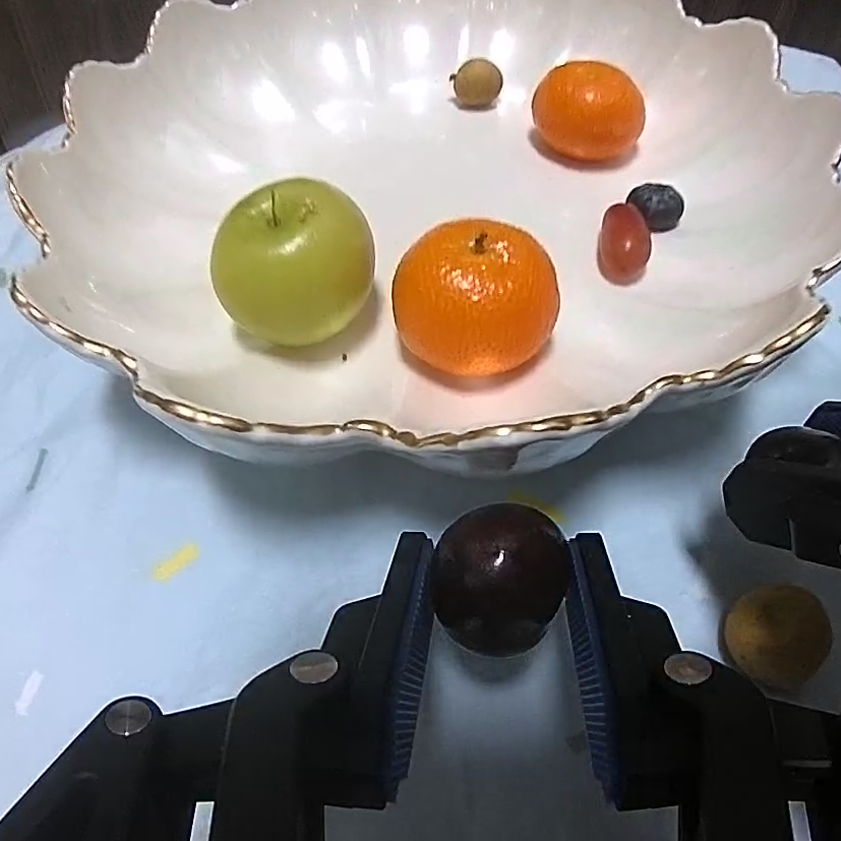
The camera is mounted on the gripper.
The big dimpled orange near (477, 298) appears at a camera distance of 0.160 m.
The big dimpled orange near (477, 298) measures 0.046 m across.
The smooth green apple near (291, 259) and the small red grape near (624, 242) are 0.108 m apart.
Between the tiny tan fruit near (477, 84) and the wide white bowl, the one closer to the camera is the wide white bowl.
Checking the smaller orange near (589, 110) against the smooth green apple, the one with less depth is the smooth green apple.
